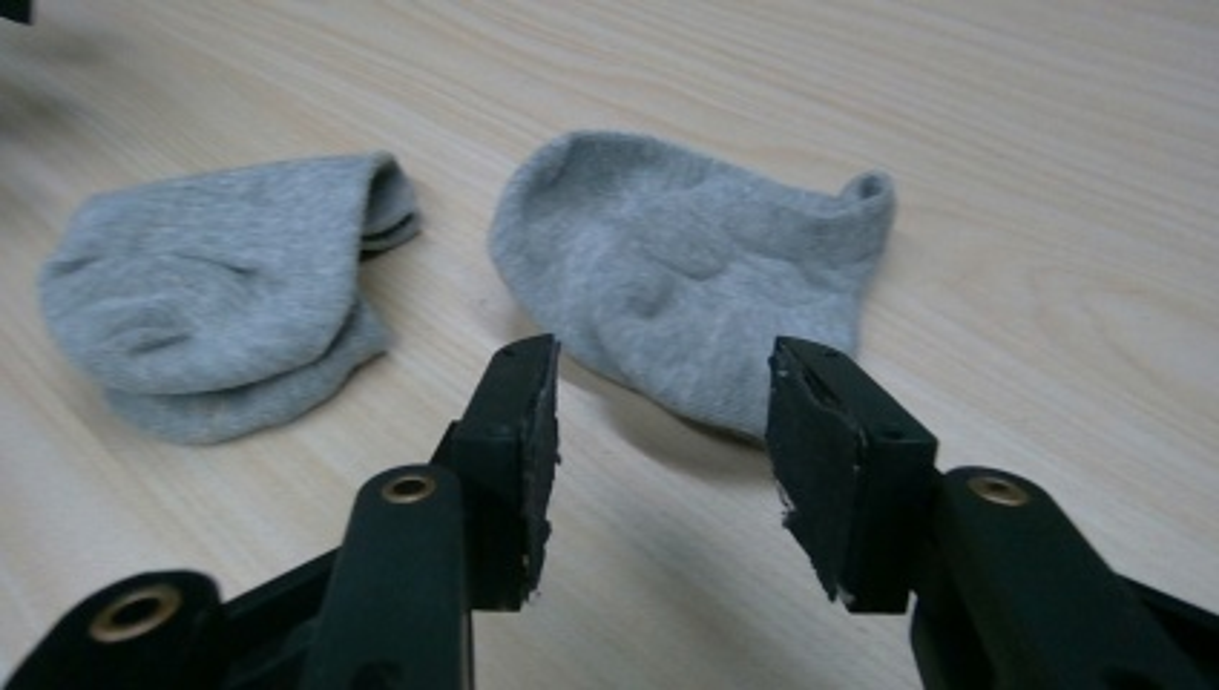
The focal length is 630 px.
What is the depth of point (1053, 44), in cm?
22.7
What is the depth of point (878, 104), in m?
0.209
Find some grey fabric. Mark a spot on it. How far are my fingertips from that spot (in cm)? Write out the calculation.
Where the fingertips would meet: at (657, 392), depth ≈ 11.2 cm
Grey fabric: at (674, 260), depth ≈ 15.9 cm
Ahead = object depth - fingertip depth = 15.9 - 11.2 = 4.7 cm
Right of the fingertips ≈ 0.8 cm
Down from the fingertips ≈ -3.0 cm
Total distance = √(ahead² + right² + down²) = √(4.7² + 0.8² + (-3.0)²) = 5.6 cm
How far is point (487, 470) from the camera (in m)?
0.072
